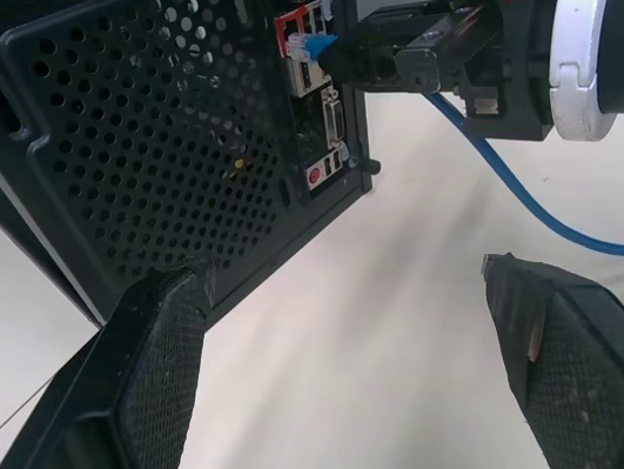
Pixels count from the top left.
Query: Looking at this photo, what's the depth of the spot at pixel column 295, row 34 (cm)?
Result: 22.0 centimetres
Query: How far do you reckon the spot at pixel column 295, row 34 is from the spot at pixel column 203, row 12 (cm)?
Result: 5.2 centimetres
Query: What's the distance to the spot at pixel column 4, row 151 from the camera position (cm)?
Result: 14.9 centimetres
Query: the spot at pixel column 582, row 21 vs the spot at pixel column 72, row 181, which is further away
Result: the spot at pixel column 72, row 181
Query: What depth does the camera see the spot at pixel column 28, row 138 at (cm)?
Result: 15.3 centimetres
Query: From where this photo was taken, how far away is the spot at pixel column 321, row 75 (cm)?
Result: 24.7 centimetres
